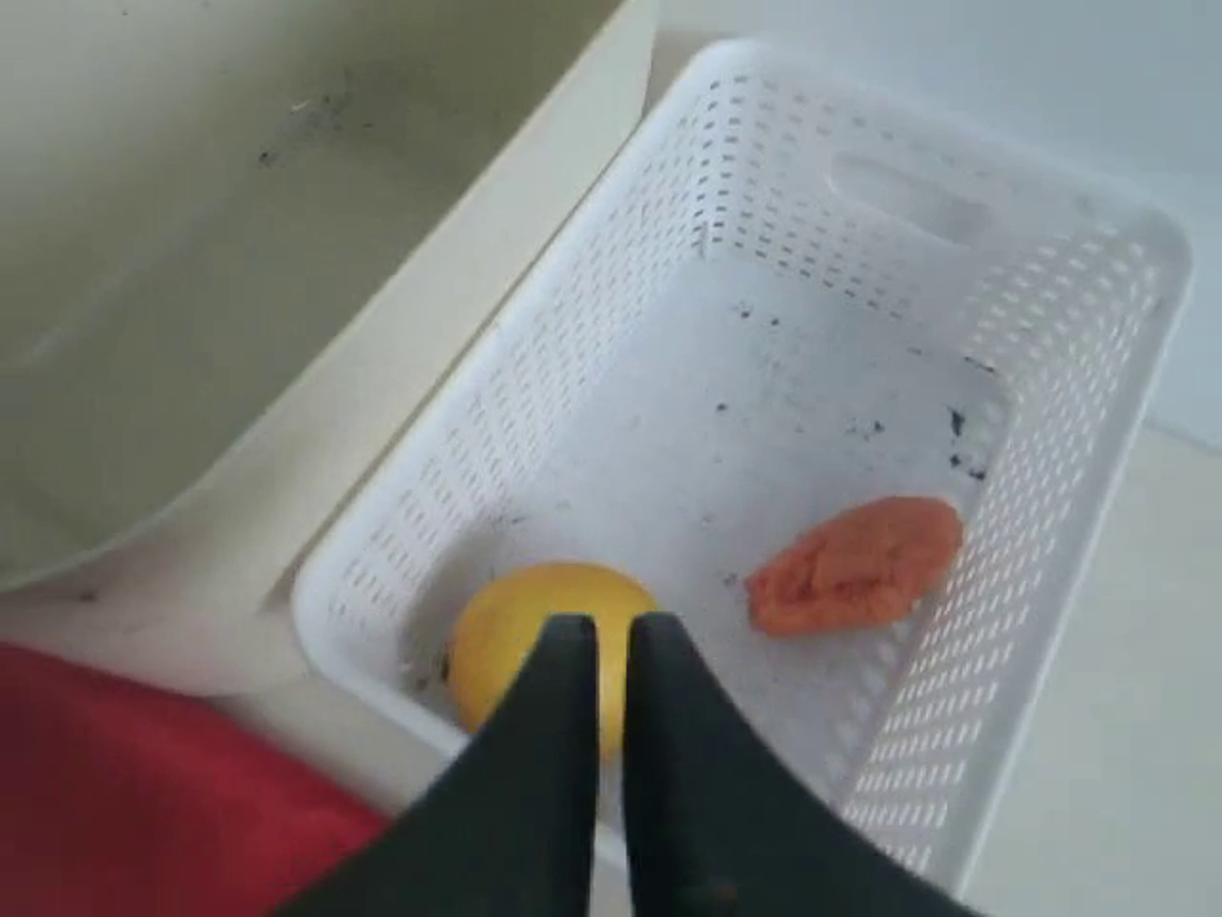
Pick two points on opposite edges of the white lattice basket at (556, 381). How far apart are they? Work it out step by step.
Physical size: about 14.6 cm
Edge pixels: (472, 348), (1076, 579)
Size in pixels = sqrt((1076 - 472)^2 + (579 - 348)^2) = 647 px
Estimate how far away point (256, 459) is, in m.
0.162
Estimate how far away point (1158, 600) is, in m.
0.294
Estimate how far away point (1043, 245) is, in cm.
27.3
